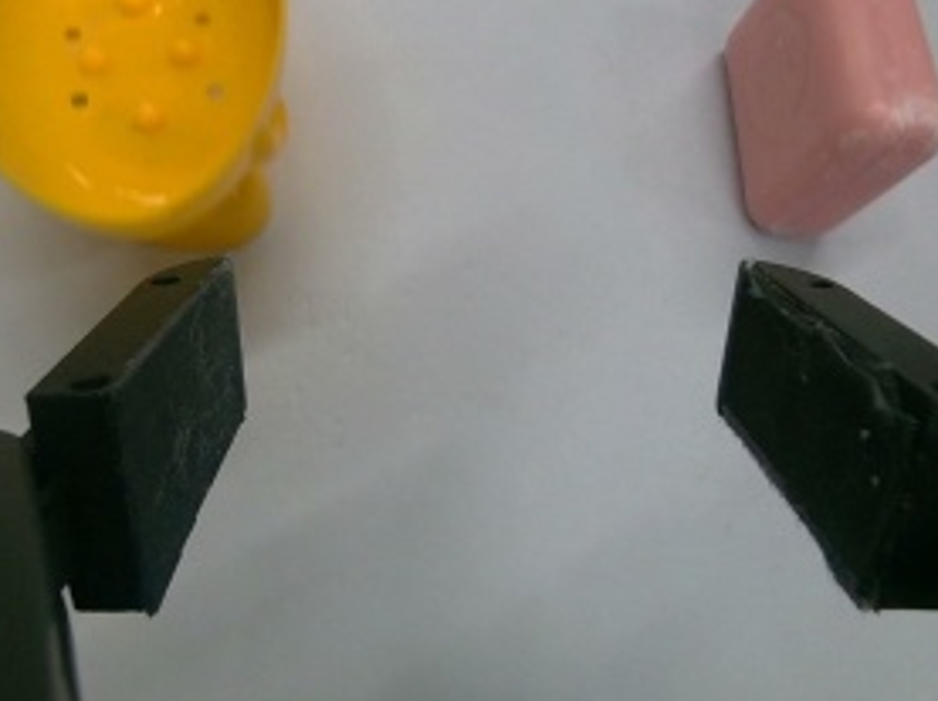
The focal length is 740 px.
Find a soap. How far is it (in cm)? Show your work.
Pixel: (834, 79)
Edges: (728, 103), (928, 49)
Apparent span = sqrt((928 - 728)**2 + (103 - 49)**2) = 207 px
Actual span ~ 5.6 cm
Distance = focal length * actual span / apparent span = 740 * 5.6 / 207 = 20.0 cm
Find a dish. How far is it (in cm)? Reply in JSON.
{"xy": [106, 72], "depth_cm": 18.0}
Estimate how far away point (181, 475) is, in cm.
8.7
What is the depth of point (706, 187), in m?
0.226
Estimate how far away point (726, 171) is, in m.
0.230
